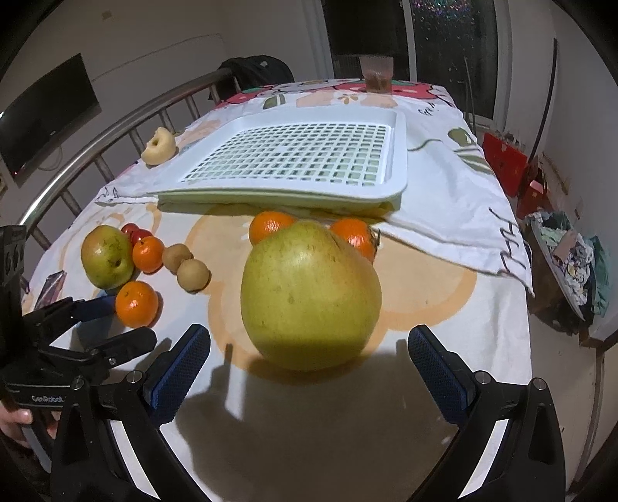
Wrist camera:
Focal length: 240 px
Depth-wise, which is further back, the spot at x=459, y=89 or the spot at x=456, y=330? The spot at x=459, y=89
Between the spot at x=170, y=427 and the spot at x=197, y=177, which is at greater depth? The spot at x=197, y=177
How far is the spot at x=270, y=90 from where the picture was taken? 28.4in
The spot at x=456, y=220 — depth? 7.0in
How far from the spot at x=270, y=90 is the spot at x=459, y=89? 63.5in
Depth reading at the spot at x=367, y=127? 12.1in
